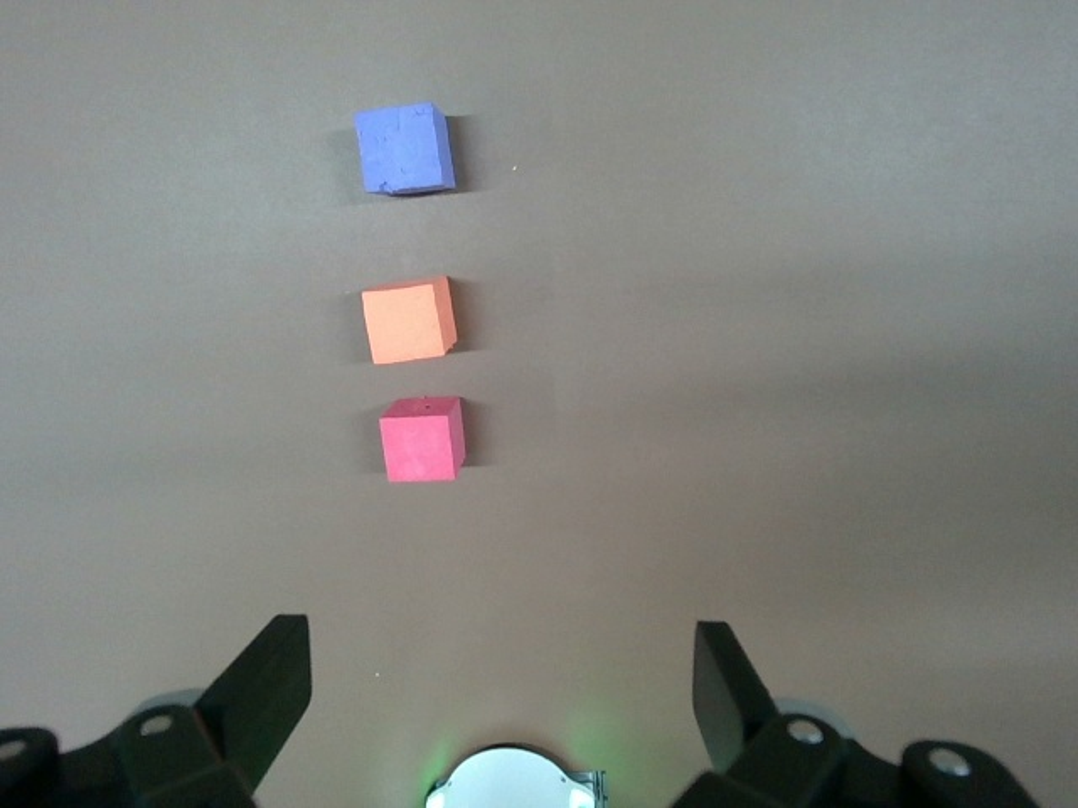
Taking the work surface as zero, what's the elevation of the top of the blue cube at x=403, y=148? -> ~0.060 meters
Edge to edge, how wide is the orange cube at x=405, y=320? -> ~0.071 meters
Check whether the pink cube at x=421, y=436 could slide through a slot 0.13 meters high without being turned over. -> yep
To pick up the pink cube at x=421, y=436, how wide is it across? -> ~0.068 meters
